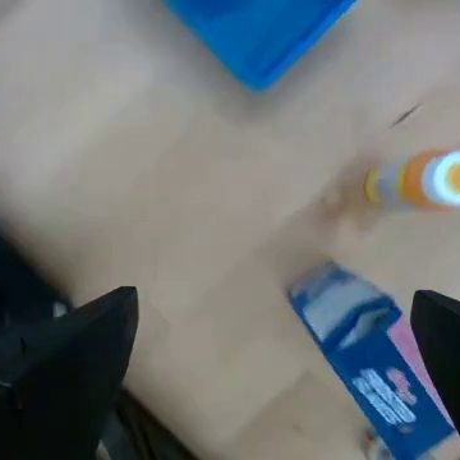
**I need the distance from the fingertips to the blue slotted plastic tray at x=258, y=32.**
0.241 m

